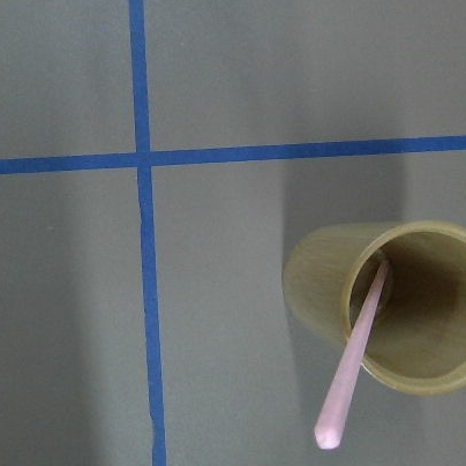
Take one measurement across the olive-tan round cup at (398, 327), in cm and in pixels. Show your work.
True size ≈ 7.8 cm
Edges: (398, 224), (398, 390)
Apparent size = 390 − 224 = 166 px
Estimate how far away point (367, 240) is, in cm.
25.6
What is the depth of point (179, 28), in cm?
36.7
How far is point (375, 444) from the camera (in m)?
0.384
